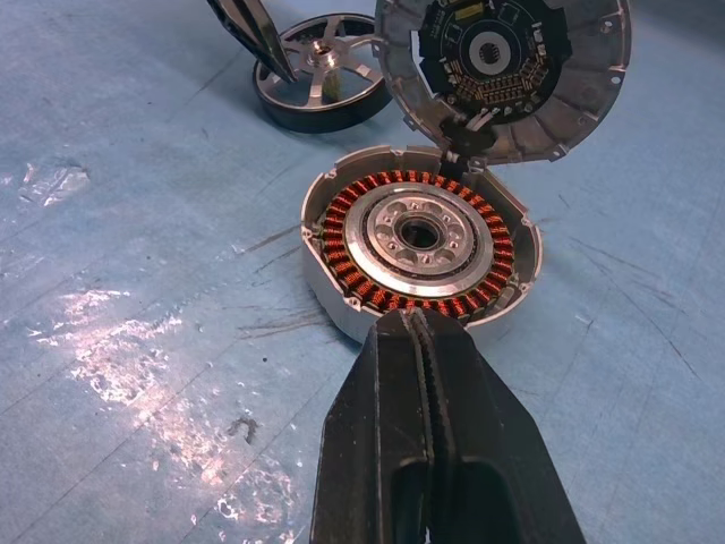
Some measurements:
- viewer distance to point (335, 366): 0.18m.
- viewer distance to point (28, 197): 0.21m.
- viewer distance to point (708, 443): 0.18m.
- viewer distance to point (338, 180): 0.20m.
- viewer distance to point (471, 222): 0.19m.
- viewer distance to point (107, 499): 0.14m.
